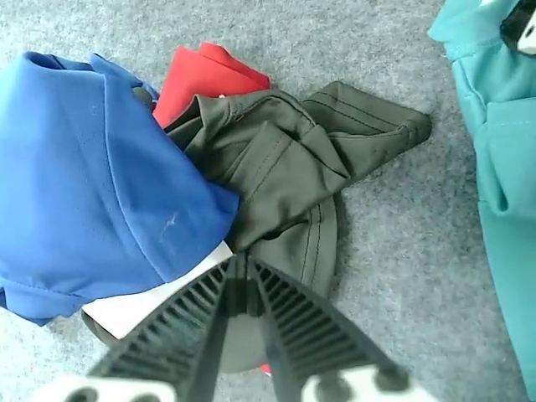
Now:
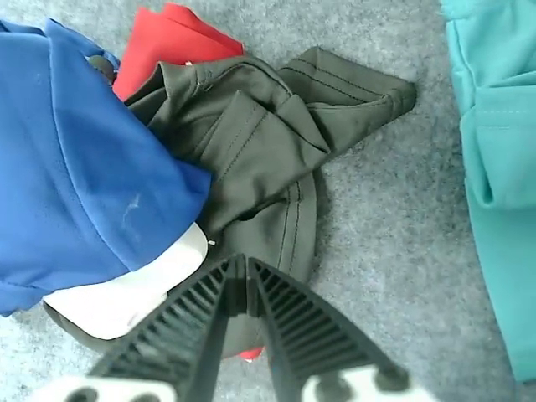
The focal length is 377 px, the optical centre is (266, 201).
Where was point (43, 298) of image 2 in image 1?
[82, 307]
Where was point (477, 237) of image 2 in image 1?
[491, 260]
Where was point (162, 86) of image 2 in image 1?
[197, 116]
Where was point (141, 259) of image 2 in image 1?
[176, 271]
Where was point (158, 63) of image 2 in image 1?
[195, 95]
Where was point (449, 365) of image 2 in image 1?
[465, 385]
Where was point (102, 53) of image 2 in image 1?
[141, 84]
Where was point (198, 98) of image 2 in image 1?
[230, 127]
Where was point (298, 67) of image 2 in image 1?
[320, 99]
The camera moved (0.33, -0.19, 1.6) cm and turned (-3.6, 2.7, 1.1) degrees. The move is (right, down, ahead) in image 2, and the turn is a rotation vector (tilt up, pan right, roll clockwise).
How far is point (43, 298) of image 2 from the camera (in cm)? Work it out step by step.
Same point in image 1: (82, 307)
Lens distortion: small
With the camera's turn undone = (82, 307) rotated by (3.6, -2.7, -1.1) degrees = (65, 288)
Parallax in x = 65 - 43 = 22 px
Pixels from centre = 65 - 266 = -201 px
Depth = (focal length · move right - pixels from centre · move ahead) / parallax = (377 · 0.33 - (-201) · 1.6) / 22 = (124.41 - (-321.6)) / 22 = 446.01 / 22 = 20.3 cm
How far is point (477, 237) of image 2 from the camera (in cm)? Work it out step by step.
Same point in image 1: (491, 260)
Lens distortion: small
With the camera's turn undone = (491, 260) rotated by (3.6, -2.7, -1.1) degrees = (467, 231)
Parallax in x = 467 - 477 = -10 px
Pixels from centre = 467 - 266 = 201 px
Depth = (focal length · move right - pixels from centre · move ahead) / parallax = (377 · 0.33 - 201 · 1.6) / (-10) = (124.41 - 321.6) / (-10) = -197.19 / (-10) = 19.7 cm
